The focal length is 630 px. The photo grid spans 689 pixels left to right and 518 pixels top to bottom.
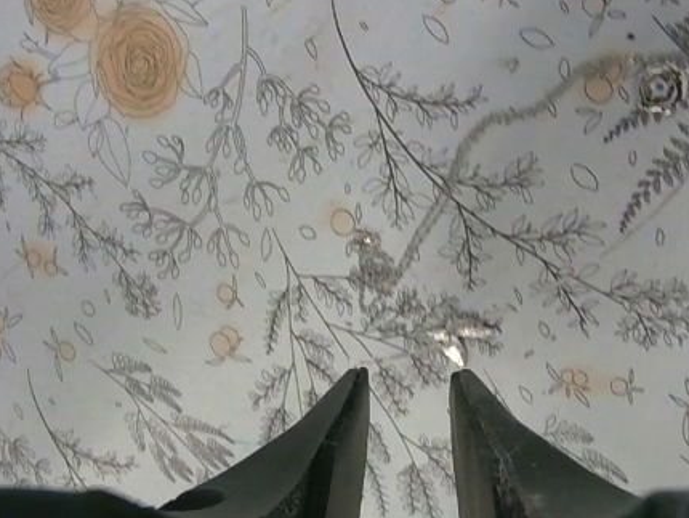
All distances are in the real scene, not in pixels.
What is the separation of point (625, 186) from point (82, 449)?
0.242 metres

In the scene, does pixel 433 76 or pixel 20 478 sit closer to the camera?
pixel 433 76

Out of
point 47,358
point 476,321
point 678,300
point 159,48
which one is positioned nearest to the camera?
point 678,300

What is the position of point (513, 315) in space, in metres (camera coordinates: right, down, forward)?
(0.056, 0.019, 0.204)

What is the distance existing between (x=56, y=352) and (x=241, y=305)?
0.300ft

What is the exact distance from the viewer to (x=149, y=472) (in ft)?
0.874

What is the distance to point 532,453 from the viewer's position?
3.42 inches

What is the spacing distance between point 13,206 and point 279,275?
0.120 metres

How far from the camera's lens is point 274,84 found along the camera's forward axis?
0.224 meters

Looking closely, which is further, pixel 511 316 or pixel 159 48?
pixel 159 48

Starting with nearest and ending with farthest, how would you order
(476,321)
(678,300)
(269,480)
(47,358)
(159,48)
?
(269,480), (678,300), (476,321), (159,48), (47,358)

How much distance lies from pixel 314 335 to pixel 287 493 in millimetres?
158

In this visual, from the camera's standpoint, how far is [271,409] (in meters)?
0.242

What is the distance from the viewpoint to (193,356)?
0.823 ft

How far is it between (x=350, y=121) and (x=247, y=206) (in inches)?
1.94

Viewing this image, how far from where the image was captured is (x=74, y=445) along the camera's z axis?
27.9 centimetres

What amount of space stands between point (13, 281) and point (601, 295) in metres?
0.236

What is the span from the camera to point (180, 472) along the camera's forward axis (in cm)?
26.1

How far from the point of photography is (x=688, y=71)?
0.582 ft

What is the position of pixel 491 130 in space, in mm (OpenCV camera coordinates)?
(47, -41, 200)

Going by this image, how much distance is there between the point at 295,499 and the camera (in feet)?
0.235

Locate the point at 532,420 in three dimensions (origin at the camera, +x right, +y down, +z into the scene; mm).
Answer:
(64, 55, 206)
